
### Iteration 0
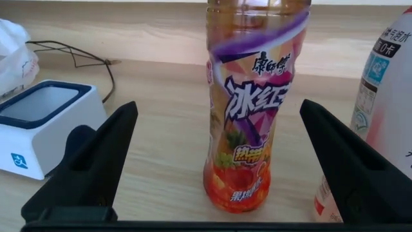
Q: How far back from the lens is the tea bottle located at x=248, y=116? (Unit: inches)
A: approx. 5.3in
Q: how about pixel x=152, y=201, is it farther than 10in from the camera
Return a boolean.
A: false

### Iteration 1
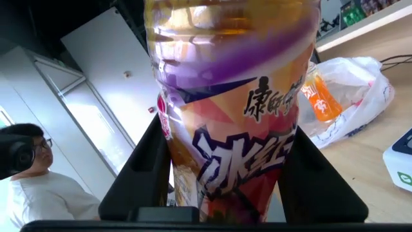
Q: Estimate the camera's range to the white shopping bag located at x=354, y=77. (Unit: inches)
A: approx. 22.9in
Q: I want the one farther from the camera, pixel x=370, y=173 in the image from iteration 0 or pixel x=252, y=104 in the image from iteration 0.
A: pixel x=252, y=104 in the image from iteration 0

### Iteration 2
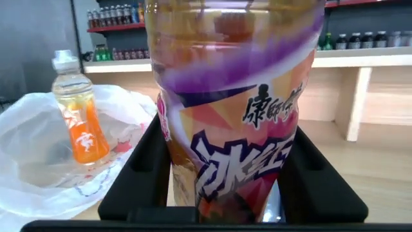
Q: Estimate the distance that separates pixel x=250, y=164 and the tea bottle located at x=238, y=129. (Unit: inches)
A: approx. 0.7in
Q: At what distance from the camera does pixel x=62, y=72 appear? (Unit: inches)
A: approx. 15.2in
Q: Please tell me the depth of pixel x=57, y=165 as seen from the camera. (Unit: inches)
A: approx. 17.9in
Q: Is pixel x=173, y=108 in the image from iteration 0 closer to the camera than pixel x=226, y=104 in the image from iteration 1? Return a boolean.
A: false
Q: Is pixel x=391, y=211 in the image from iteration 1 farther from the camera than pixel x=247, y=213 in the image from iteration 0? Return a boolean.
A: true
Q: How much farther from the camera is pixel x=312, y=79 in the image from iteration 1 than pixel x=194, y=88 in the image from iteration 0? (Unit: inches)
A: 5.3in
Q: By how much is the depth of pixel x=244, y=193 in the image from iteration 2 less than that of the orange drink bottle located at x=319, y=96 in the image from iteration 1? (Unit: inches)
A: 19.8in
